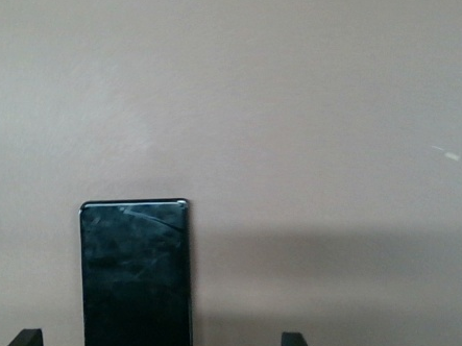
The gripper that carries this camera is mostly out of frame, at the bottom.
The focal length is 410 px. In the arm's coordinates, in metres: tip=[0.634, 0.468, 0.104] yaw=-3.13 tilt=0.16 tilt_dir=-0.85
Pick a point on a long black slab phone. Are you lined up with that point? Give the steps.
Long black slab phone: at (138, 320)
Spot straight below the gripper: (189, 289)
Offset right in the image ≈ -0.033 m
Offset up in the image ≈ -0.021 m
Image right, in the arm's axes = (cos(yaw), sin(yaw)) = (cos(-3.13), sin(-3.13)) = (-1.000, -0.012)
Image up, in the arm's axes = (-sin(yaw), cos(yaw)) = (0.012, -1.000)
Move = offset right × image right + offset up × image up = -0.033 × (-1.000, -0.012) + (-0.021) × (0.012, -1.000) = (0.033, 0.021) m
New position = tip + move = (0.634, 0.468) + (0.033, 0.021) = (0.667, 0.489) m
Length of the move = √(0.033² + 0.021²) = 0.039 m
Lined up (within 0.02 m)? 0.039 ≥ 0.02, so no
